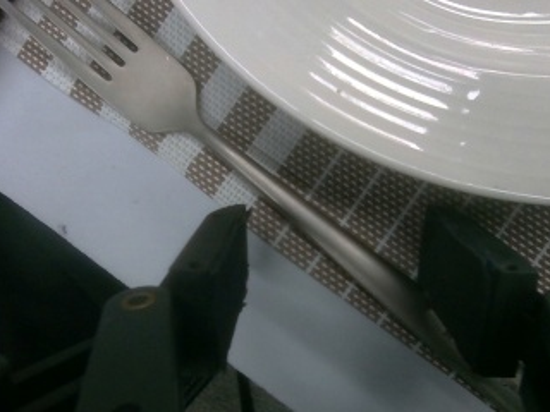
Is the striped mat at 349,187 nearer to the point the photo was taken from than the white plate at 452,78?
No
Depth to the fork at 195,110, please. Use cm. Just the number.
11.5
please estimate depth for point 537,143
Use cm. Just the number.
7.0
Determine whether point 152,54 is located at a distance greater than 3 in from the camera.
Yes
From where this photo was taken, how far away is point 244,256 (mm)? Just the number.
87
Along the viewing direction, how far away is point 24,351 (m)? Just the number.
0.207
